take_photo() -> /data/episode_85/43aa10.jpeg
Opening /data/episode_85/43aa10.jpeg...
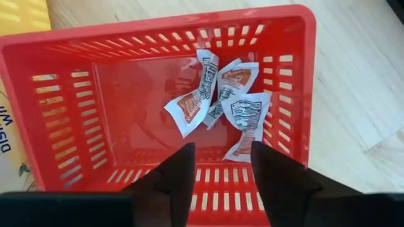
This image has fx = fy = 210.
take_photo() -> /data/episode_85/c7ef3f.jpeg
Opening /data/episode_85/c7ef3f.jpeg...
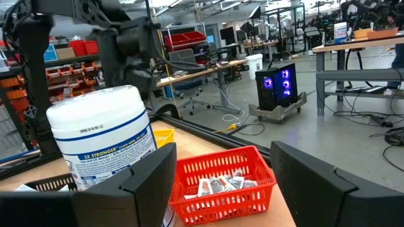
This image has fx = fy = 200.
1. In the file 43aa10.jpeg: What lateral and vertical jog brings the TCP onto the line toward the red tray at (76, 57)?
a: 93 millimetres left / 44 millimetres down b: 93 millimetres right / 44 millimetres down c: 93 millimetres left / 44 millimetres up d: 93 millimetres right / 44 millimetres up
c
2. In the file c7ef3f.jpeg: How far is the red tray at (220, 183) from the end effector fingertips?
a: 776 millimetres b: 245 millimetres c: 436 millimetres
b
